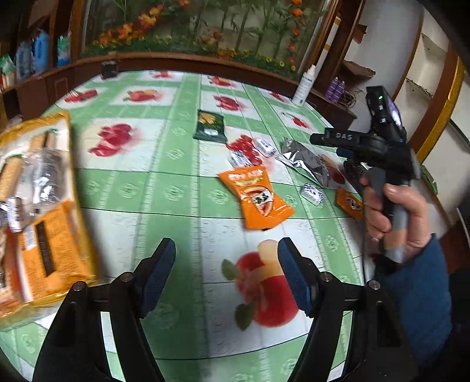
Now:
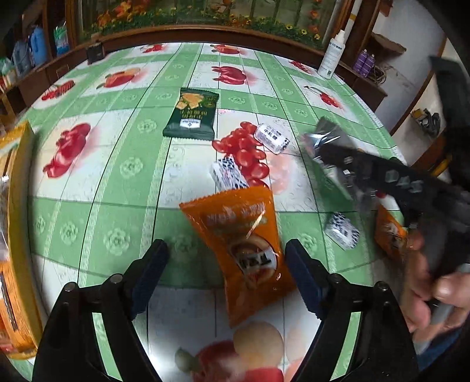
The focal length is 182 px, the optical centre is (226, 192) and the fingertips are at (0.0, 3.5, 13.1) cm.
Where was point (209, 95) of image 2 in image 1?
[218, 116]
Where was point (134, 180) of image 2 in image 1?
[179, 161]
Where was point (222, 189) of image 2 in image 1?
[238, 166]
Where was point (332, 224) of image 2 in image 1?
[304, 188]
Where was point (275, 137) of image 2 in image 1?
[267, 146]
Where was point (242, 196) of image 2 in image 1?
[250, 169]
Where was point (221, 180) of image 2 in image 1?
[237, 161]
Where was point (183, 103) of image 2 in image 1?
[203, 119]
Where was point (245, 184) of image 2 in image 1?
[251, 164]
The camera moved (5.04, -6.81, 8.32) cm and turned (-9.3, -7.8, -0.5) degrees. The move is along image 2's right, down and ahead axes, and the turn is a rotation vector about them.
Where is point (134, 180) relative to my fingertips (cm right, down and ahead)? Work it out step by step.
Match in image 1: (179, 161)
Lens distortion: too large to triangulate
Depth: about 14.3 cm
Right of the camera: about -7.9 cm
Down from the camera: about -1.1 cm
Offset = (right, down, depth) - fingertips = (-7.9, -1.1, 14.3) - (0.0, 3.5, 13.1) = (-7.9, -4.6, 1.2) cm
Between the fingers? no
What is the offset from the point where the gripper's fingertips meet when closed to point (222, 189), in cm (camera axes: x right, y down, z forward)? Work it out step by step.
Match in image 1: (238, 166)
Lens distortion: small
With the camera's turn undone = (238, 166) rotated by (9.3, 7.8, 0.5) degrees = (265, 134)
Disparity in y = 134 - 189 = -55 px
Pixels from centre = 134 - 192 = -58 px
Depth = (focal length * move down - pixels from centre * move ahead) / disparity = (182 * (-6.81) - (-58) * 8.32) / (-55) = (-1239.42 - (-482.56)) / (-55) = -756.86 / (-55) = 13.8 cm
Right of the camera = (x - centre x) * depth / focal length = (222 - 226) * 13.8 / 182 = -0.3 cm
Down from the camera = (y - centre y) * depth / focal length = (189 - 192) * 13.8 / 182 = -0.2 cm
Offset = (right, down, depth) - fingertips = (-0.3, -0.2, 13.8) - (0.0, 3.5, 13.1) = (-0.3, -3.7, 0.7) cm
Between the fingers? no
